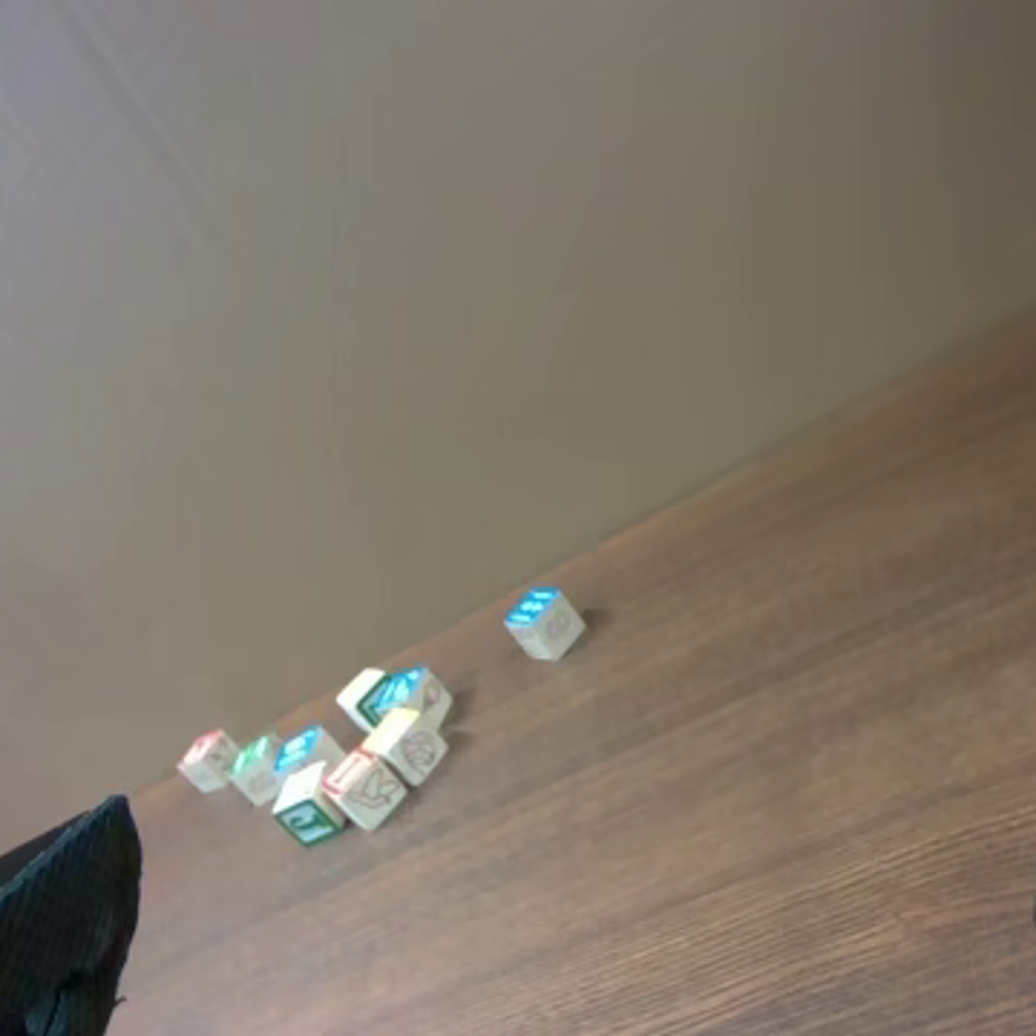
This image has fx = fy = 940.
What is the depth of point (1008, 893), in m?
0.27
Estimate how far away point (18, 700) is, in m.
0.73
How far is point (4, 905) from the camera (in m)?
0.07
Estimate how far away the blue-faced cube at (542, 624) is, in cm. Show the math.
Actual size ~ 4.1 cm
Edge pixels: (520, 647), (569, 598)
Size in the image = sqrt((569 - 520)**2 + (647 - 598)**2) = 69 px
Distance from the camera = focal length * actual size / size in the image = 940 * 4.1 / 69 = 55.9 cm
